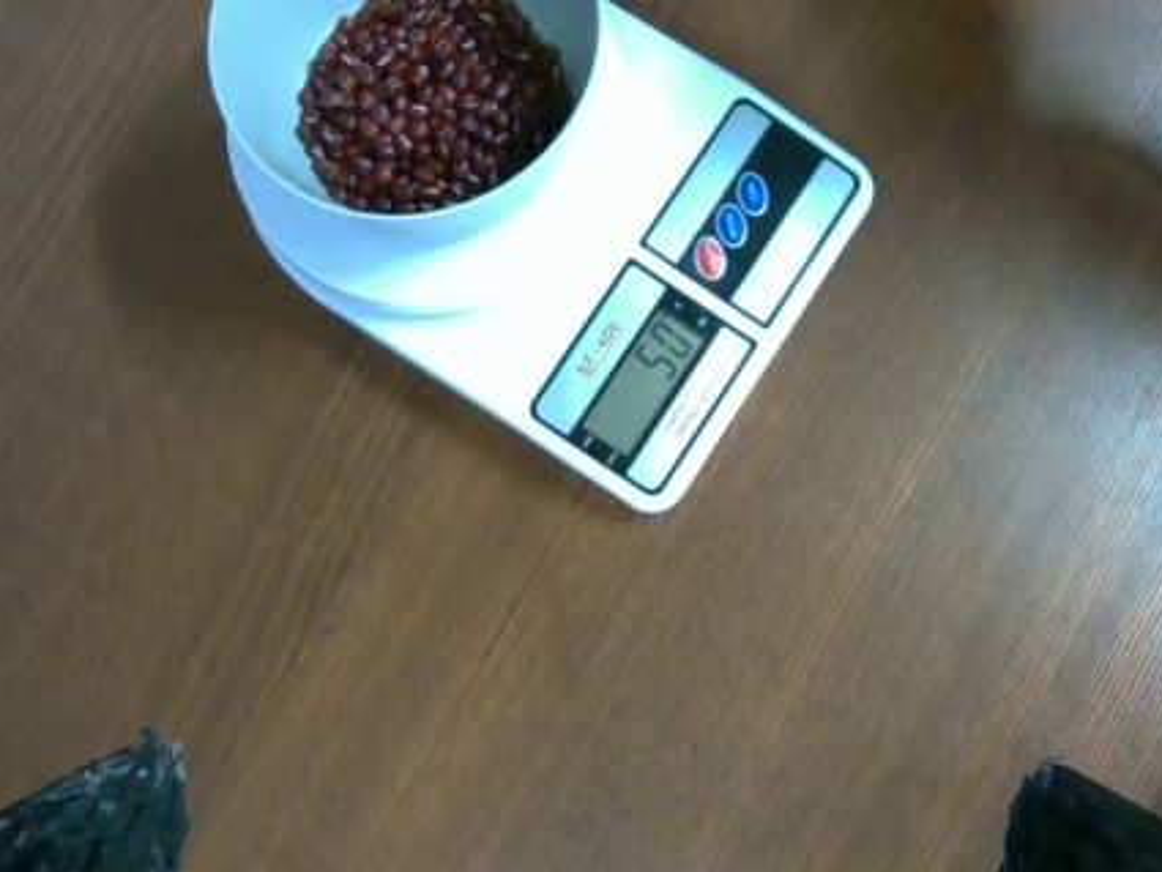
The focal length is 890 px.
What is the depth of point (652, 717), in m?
0.324
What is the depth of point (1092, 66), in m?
0.345
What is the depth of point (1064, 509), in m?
0.327
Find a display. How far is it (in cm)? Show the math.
Location: (643, 384)
Opposite edges: (604, 442), (683, 324)
Size in the image = √((683 − 604)² + (442 − 324)²) = 142 px
Real size ≈ 5.1 cm
Depth = focal length × real size / size in the image = 890 × 5.1 / 142 = 32.0 cm
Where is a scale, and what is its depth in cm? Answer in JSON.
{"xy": [600, 315], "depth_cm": 31.8}
